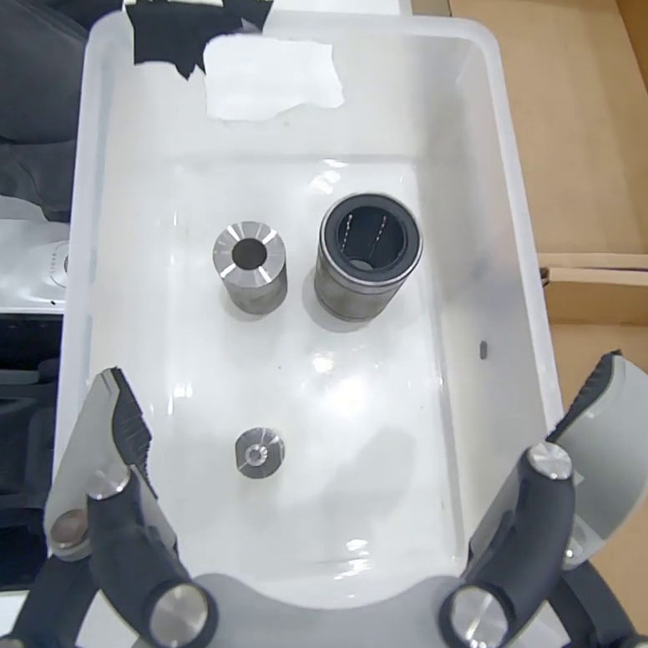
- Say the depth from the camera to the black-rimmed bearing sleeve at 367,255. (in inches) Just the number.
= 9.3
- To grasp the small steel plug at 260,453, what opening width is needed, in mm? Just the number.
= 24
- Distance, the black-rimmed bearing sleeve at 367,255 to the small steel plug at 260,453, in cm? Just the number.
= 12.6
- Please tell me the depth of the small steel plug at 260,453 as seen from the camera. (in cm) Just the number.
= 19.4
